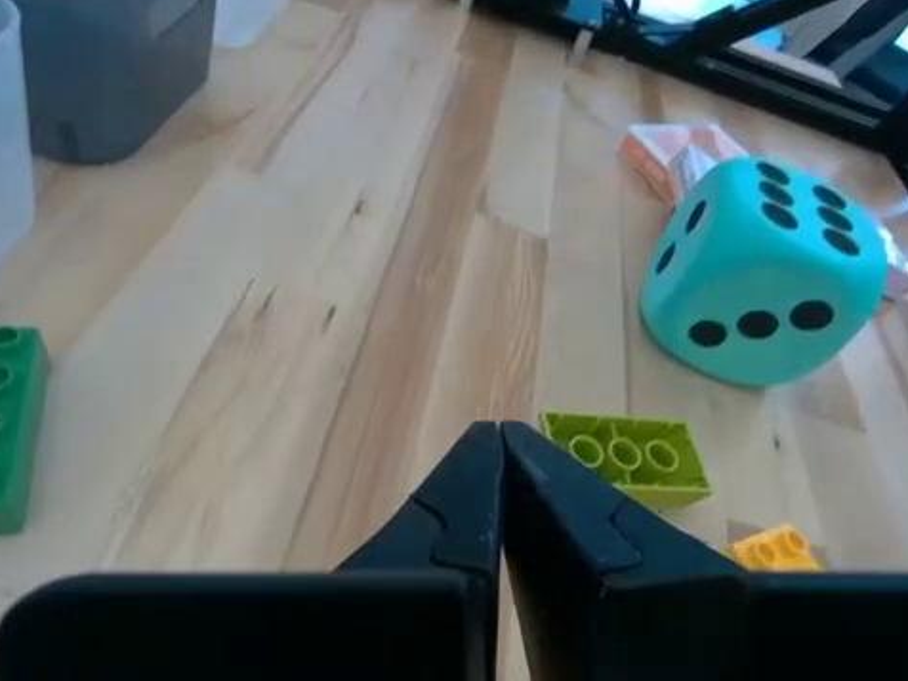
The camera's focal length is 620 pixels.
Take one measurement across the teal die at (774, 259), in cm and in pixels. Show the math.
Physical size: about 10.3 cm
Edges: (716, 376), (815, 178)
Size in the image = sqrt((815 - 716)^2 + (376 - 178)^2) = 221 px
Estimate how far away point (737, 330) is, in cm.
28.0
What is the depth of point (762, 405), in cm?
30.3
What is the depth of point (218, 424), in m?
0.220
